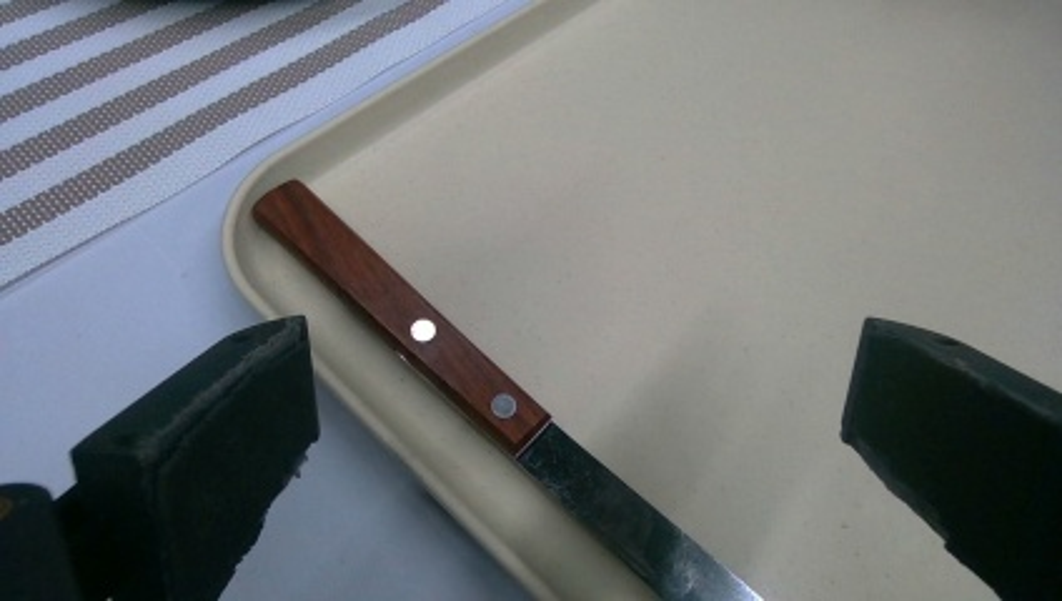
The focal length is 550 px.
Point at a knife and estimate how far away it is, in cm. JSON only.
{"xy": [632, 529], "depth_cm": 12.2}
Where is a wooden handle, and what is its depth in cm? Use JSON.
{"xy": [294, 214], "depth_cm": 14.8}
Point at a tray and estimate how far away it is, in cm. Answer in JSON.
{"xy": [672, 181], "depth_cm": 18.2}
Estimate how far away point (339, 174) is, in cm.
16.8
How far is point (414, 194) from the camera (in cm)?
16.8
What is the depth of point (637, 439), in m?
0.138
